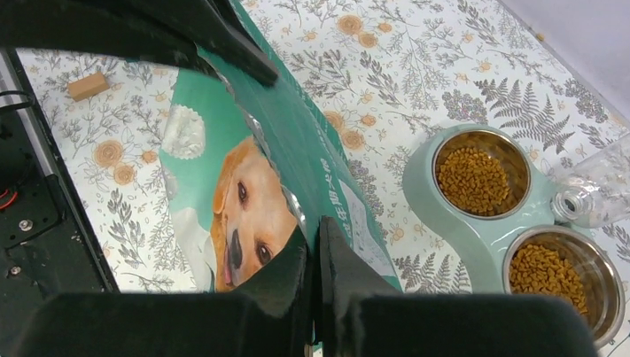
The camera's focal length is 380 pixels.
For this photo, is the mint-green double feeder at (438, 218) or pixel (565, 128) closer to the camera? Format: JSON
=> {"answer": "mint-green double feeder at (438, 218)"}
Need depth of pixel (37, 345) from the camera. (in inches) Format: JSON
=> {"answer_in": 1.3}
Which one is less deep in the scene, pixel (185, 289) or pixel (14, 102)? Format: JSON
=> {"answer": "pixel (185, 289)"}
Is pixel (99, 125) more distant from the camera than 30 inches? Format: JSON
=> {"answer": false}
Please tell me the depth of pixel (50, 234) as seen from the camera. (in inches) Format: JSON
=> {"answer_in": 18.8}
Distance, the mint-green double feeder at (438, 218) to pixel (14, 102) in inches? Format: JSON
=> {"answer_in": 23.7}
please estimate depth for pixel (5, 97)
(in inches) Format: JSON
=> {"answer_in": 21.5}
